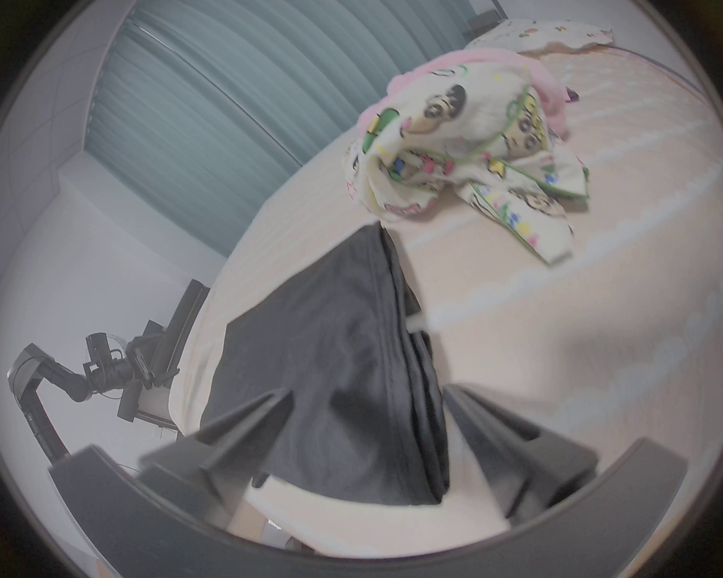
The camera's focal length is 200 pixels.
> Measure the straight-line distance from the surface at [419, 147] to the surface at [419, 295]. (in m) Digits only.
0.107
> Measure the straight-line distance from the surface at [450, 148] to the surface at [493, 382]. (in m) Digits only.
0.147
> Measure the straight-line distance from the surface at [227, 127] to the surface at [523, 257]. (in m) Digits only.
1.956
